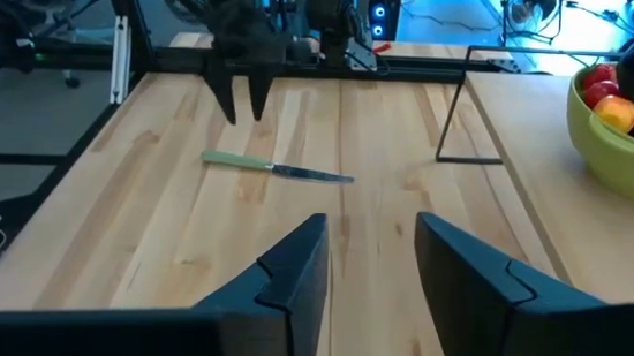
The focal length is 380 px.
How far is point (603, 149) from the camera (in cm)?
26.8
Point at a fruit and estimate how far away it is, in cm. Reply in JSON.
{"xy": [618, 112], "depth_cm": 26.5}
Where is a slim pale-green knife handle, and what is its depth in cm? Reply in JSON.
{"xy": [211, 156], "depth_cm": 53.7}
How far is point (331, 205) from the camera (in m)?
0.487
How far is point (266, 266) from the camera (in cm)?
7.3
